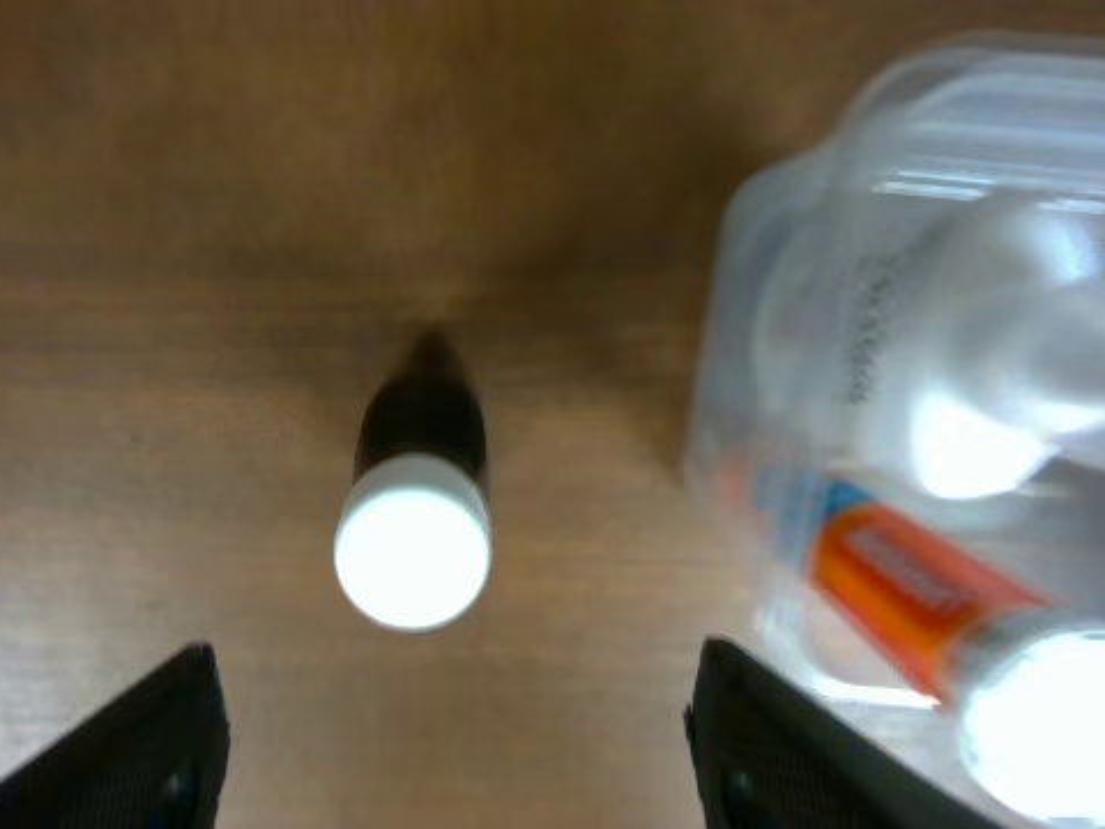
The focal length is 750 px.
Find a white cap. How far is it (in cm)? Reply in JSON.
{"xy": [413, 556], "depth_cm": 14.0}
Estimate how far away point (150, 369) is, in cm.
24.5
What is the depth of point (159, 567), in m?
0.260
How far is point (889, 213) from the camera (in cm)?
14.1
